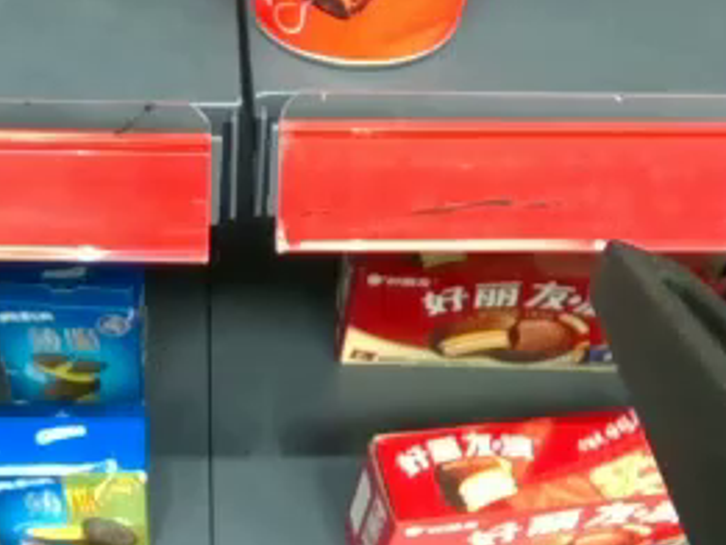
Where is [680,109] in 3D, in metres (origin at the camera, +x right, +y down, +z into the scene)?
(0.086, -0.045, 0.273)

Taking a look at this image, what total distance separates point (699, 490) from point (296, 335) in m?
0.586

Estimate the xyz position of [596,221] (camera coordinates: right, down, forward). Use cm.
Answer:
(6.5, -1.5, 27.8)

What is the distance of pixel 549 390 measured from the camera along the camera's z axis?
2.248 ft

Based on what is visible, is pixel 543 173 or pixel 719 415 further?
pixel 543 173

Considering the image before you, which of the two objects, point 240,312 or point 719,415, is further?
point 240,312

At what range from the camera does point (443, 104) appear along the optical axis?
262 mm

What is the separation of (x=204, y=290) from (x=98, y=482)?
0.245m

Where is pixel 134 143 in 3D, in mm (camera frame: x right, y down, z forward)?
(-63, -36, 244)

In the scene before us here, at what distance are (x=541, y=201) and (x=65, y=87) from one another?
139 mm

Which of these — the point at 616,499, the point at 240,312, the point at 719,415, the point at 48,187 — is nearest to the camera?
the point at 719,415

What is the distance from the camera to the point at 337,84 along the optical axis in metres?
0.258

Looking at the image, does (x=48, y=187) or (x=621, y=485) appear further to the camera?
(x=621, y=485)

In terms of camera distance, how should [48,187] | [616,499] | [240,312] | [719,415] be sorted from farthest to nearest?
[240,312], [616,499], [48,187], [719,415]

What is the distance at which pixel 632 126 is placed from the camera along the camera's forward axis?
0.267 metres

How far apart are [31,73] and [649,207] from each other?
0.593ft

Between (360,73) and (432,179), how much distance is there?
0.119ft

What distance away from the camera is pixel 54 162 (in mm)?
243

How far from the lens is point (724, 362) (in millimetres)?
102

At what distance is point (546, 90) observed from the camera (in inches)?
10.50

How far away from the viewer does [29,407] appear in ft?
1.573

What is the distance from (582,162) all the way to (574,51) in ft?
0.115

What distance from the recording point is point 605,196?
27.4 cm
